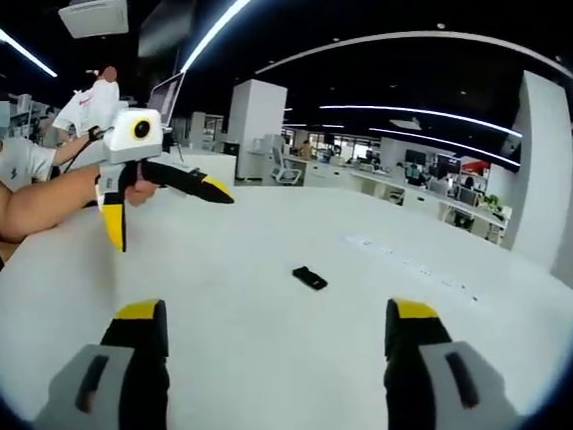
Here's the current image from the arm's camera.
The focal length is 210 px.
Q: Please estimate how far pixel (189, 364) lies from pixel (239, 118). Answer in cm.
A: 525.7 cm
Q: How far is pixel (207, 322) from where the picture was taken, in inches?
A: 6.0 in
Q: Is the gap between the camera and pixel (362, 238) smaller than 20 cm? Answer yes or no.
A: no
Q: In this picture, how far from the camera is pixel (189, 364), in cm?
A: 10.9 cm
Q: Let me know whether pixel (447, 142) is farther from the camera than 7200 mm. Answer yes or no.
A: no
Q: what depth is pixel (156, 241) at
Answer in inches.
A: 10.2 in
